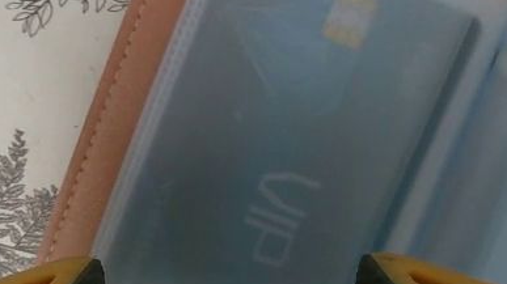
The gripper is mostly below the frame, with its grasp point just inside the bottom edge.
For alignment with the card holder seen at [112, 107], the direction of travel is left.
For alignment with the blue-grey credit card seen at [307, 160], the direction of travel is right.
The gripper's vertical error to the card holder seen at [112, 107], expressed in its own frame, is 1.8 centimetres up.
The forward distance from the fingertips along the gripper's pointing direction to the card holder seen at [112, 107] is 3.3 centimetres.
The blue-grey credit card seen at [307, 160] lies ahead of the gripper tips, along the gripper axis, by 2.4 centimetres.
